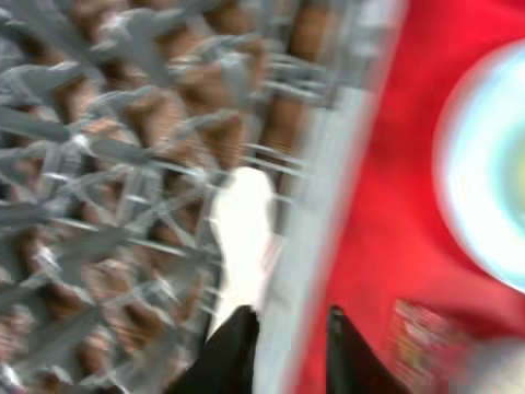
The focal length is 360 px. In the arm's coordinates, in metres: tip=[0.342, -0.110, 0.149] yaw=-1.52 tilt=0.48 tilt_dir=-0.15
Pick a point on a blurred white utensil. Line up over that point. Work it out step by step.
Blurred white utensil: at (242, 231)
Where the gripper would land: (268, 257)
Gap right in the picture ≈ -0.016 m
Gap up in the picture ≈ 0.016 m
Picture right, in the arm's axes = (cos(yaw), sin(yaw)) = (cos(-1.52), sin(-1.52)) = (0.051, -0.999)
Picture up, in the arm's axes = (-sin(yaw), cos(yaw)) = (0.999, 0.051)
Move = gap right × picture right + gap up × picture up = -0.016 × (0.051, -0.999) + 0.016 × (0.999, 0.051) = (0.015, 0.017) m
New position = tip + move = (0.342, -0.110) + (0.015, 0.017) = (0.357, -0.093) m
Distance to move = √(0.015² + 0.017²) = 0.023 m
Lined up before moving (within 0.02 m)? 0.023 ≥ 0.02, so no
